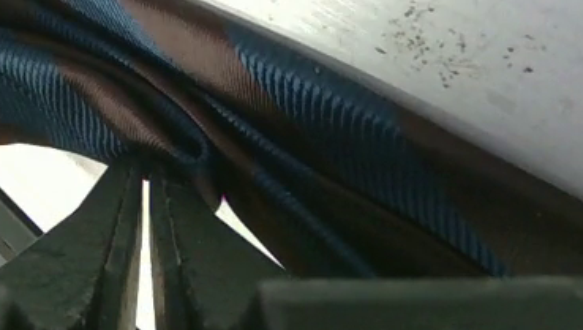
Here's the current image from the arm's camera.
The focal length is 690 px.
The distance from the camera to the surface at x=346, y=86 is 9.6 centimeters.
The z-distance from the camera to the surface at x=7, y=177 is 31.4 centimeters.
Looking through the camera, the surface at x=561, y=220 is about 8.6 centimeters away.
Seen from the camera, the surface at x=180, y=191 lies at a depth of 11.7 centimeters.
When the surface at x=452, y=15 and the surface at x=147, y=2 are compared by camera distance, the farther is the surface at x=147, y=2.
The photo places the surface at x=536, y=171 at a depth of 8.8 centimeters.
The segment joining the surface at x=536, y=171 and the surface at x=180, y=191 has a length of 5.6 centimeters.
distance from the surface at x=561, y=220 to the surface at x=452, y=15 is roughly 2.7 centimeters
